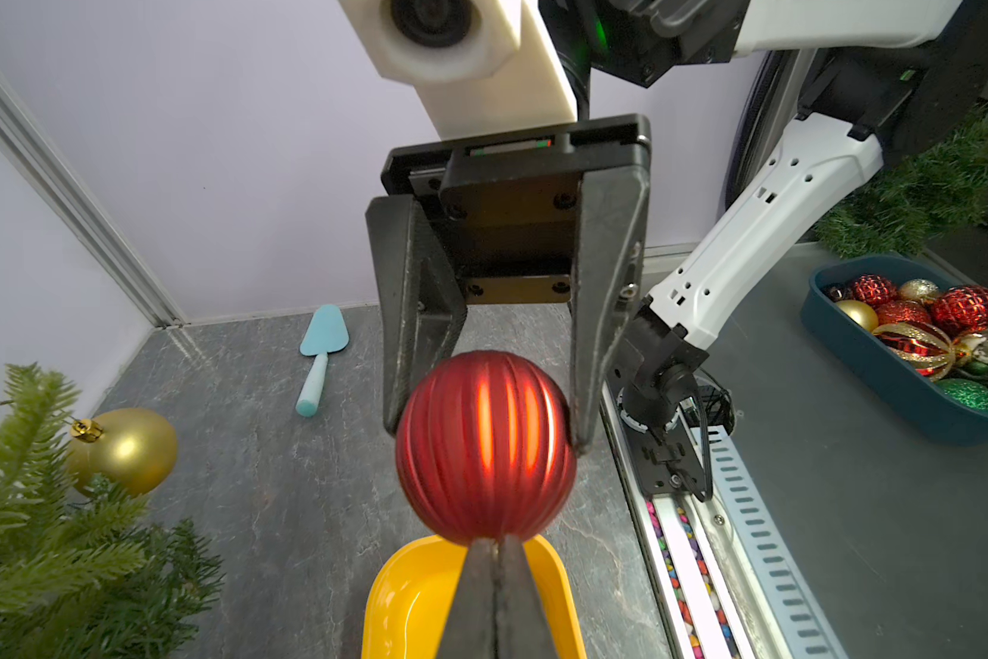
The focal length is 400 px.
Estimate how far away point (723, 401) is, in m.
0.494
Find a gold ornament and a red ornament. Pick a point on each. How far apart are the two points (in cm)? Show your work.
Gold ornament: pixel (125, 447), depth ~ 25.7 cm
Red ornament: pixel (483, 452), depth ~ 9.5 cm
Offset in the image plane ~ 23.5 cm
Depth offset = 25.7 - 9.5 = 16.2 cm
Total distance = sqrt(offset in the image plane**2 + depth offset**2) = sqrt(23.5**2 + 16.2**2) = 28.5 cm
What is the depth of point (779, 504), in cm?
41.3
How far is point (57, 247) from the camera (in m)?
0.577
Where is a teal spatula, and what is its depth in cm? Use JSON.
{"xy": [328, 338], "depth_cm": 62.2}
